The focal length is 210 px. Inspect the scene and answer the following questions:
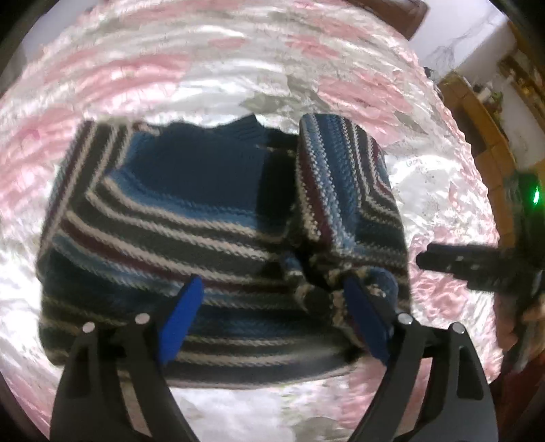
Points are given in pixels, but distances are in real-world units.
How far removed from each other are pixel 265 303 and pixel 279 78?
0.354 metres

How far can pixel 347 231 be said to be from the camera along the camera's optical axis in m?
0.158

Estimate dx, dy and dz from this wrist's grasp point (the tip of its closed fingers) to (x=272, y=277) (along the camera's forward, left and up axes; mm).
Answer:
(48, 1, -12)

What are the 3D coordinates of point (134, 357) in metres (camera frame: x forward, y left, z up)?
(0.047, 0.046, -0.044)

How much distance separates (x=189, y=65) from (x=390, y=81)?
0.602 metres

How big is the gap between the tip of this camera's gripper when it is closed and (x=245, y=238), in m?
0.060

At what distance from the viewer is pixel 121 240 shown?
0.432ft

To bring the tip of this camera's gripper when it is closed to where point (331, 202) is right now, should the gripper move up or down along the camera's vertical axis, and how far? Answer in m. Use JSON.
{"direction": "up", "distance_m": 0.052}

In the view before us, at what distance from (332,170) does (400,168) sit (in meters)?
0.245

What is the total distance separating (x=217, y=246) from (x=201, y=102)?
0.204 metres

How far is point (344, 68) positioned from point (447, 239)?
480mm

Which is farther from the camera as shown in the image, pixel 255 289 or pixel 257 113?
pixel 257 113

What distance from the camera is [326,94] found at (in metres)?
0.340

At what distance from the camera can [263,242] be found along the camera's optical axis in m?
0.185

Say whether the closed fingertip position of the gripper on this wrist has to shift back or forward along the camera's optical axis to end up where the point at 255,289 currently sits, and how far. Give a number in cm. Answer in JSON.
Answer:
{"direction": "forward", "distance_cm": 4.0}

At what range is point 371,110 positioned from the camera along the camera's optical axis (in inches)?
14.74

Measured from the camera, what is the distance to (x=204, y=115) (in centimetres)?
23.4

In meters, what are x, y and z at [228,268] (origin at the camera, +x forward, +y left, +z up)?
(0.167, 0.038, -0.036)

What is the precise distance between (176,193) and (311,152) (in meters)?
0.129

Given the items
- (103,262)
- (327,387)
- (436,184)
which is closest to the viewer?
(103,262)

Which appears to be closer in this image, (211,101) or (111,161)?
(111,161)

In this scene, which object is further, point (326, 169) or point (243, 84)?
point (243, 84)

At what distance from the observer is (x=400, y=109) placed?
0.429 m

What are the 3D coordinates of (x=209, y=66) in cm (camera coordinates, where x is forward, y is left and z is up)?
(26.4, 10.7, 26.3)

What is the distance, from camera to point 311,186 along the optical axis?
0.170 metres

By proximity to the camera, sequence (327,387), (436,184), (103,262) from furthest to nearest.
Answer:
(436,184) → (327,387) → (103,262)

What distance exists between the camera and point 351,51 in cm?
47.9
